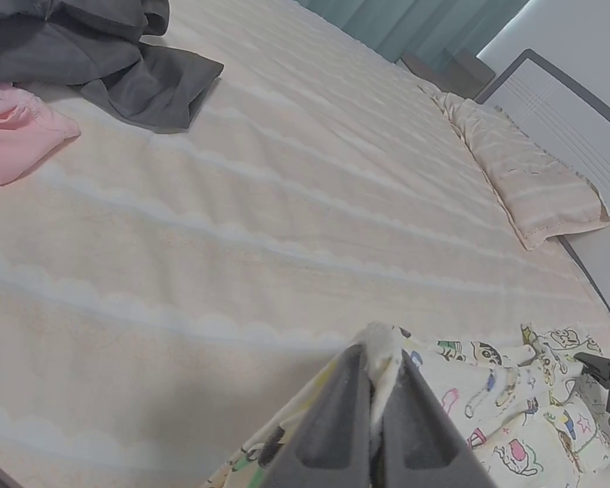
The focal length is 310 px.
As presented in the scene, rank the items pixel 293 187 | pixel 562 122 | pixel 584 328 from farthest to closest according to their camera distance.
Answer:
pixel 562 122, pixel 584 328, pixel 293 187

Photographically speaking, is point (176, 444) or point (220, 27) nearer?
point (176, 444)

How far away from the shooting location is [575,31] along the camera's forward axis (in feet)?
2.512

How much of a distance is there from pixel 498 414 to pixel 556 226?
67.6 cm

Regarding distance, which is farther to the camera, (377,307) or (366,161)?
(366,161)

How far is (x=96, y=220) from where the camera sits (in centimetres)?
19.2

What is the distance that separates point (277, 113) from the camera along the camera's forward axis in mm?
375

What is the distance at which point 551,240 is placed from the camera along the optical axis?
2.414 feet

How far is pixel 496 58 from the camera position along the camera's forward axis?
118.3 cm

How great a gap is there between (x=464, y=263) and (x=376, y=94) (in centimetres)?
47.4

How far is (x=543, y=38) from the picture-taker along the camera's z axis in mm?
921

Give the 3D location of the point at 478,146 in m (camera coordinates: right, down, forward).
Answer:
(0.505, -0.280, 0.771)

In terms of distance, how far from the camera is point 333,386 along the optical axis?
77 mm

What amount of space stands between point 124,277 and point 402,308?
232mm

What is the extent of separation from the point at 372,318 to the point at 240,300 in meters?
0.116

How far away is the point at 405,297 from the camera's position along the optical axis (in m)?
0.299

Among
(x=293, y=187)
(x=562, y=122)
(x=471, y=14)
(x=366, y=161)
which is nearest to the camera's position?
(x=293, y=187)

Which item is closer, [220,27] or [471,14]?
[220,27]

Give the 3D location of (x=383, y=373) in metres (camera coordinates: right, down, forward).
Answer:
(0.019, 0.035, 0.078)

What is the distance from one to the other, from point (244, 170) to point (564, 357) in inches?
18.82

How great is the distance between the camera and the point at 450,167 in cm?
62.0

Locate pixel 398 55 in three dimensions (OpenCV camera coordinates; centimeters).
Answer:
(45.6, -97.3, 133.7)

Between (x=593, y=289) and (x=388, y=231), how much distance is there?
81.3 cm
